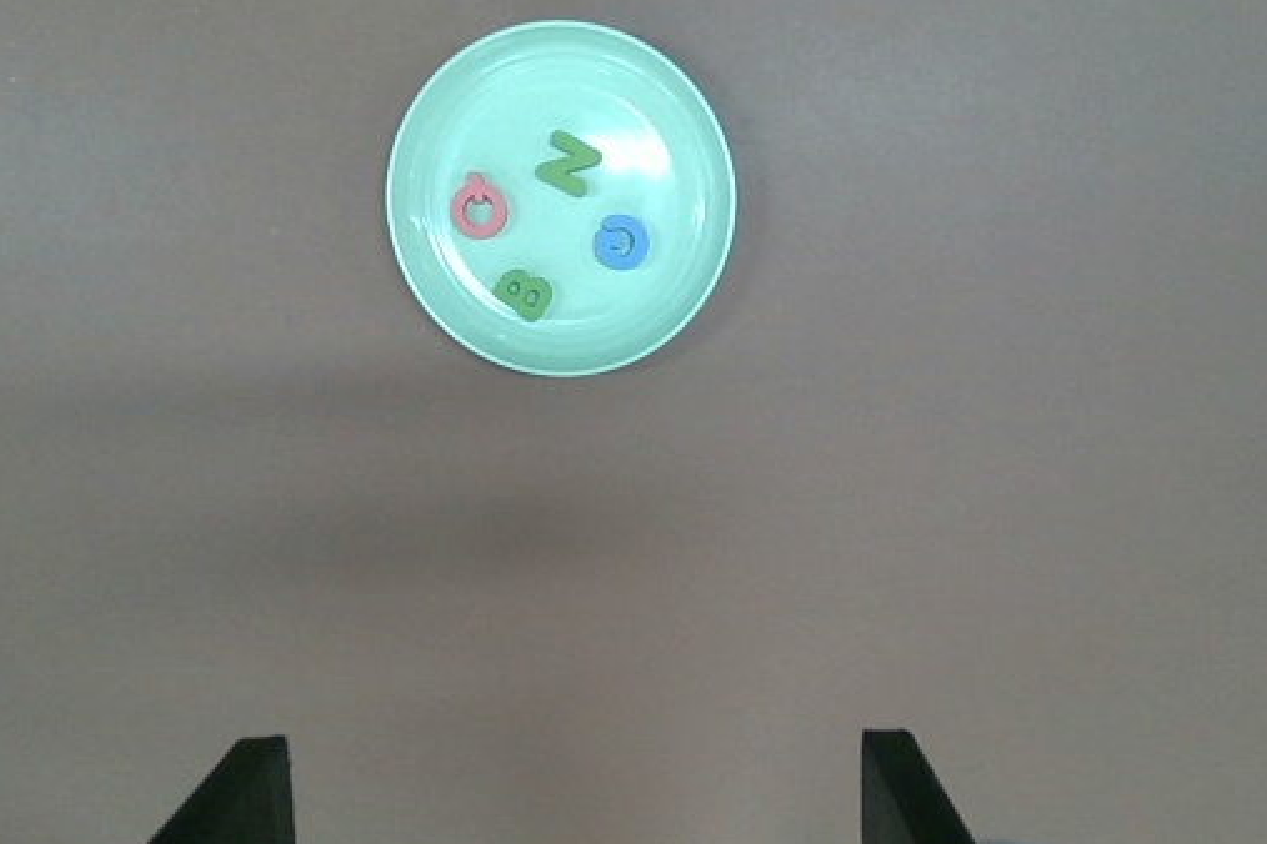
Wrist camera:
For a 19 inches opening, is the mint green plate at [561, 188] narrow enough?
yes
